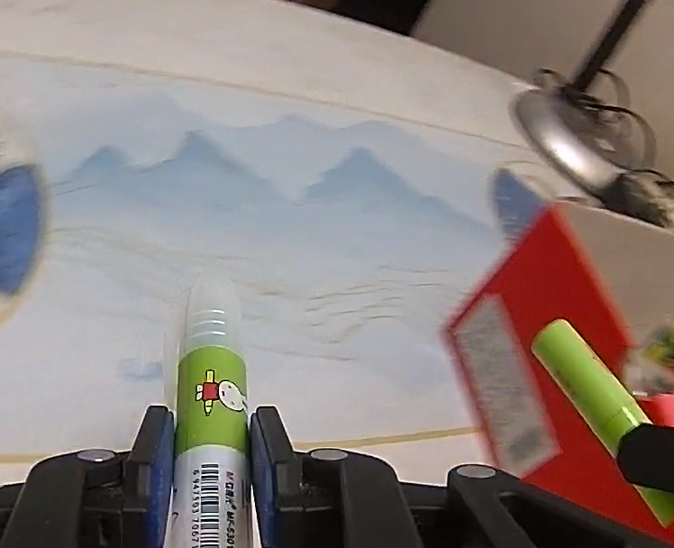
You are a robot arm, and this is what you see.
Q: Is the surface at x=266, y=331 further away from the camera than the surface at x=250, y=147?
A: No.
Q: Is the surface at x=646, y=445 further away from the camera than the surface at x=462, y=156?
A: No.
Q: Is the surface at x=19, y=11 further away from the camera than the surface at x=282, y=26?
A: No.
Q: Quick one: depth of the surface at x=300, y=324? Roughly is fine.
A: Roughly 36 cm.
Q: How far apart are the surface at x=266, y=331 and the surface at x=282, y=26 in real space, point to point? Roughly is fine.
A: Roughly 37 cm.
